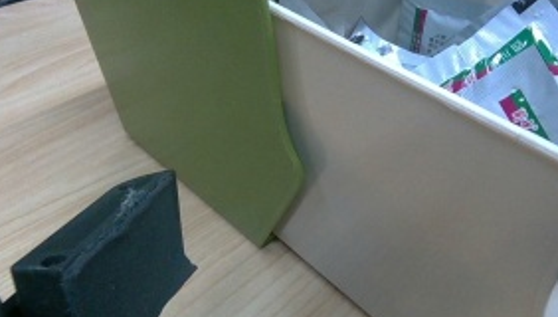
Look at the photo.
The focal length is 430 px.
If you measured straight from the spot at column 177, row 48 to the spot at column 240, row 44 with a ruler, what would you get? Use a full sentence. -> The straight-line distance between the spot at column 177, row 48 and the spot at column 240, row 44 is 4.1 cm.
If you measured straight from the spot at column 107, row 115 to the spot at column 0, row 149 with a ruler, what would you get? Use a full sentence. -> The straight-line distance between the spot at column 107, row 115 and the spot at column 0, row 149 is 5.9 cm.
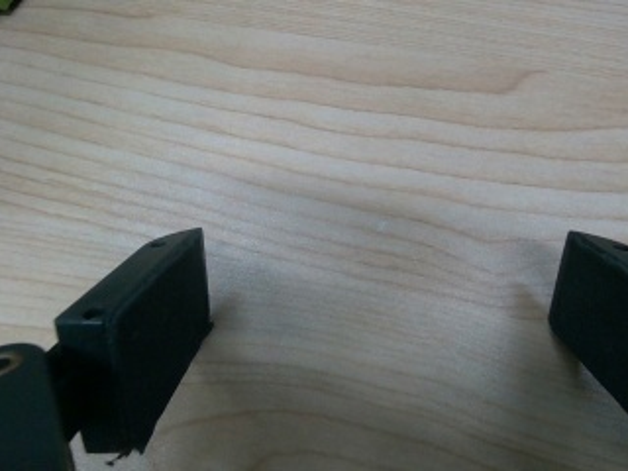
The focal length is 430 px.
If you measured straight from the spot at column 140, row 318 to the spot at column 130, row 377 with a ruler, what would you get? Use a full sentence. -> The straight-line distance between the spot at column 140, row 318 and the spot at column 130, row 377 is 0.9 cm.
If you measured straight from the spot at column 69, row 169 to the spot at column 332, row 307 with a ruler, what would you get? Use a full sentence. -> The straight-line distance between the spot at column 69, row 169 and the spot at column 332, row 307 is 8.6 cm.
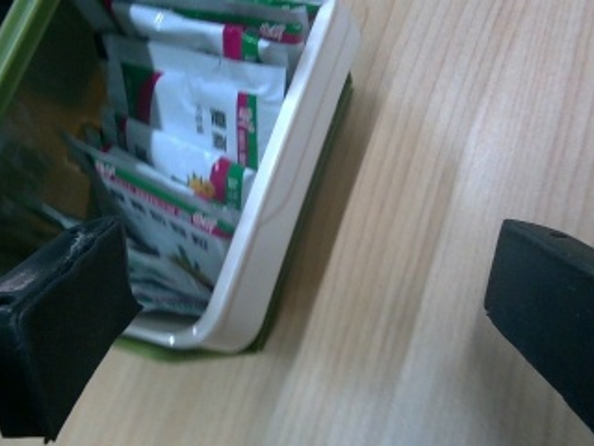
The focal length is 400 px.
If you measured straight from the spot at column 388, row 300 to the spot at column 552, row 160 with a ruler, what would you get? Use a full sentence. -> The straight-line distance between the spot at column 388, row 300 and the spot at column 552, row 160 is 7.1 cm.
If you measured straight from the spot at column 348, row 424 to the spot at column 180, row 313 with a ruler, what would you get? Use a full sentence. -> The straight-line distance between the spot at column 348, row 424 and the spot at column 180, row 313 is 7.2 cm.
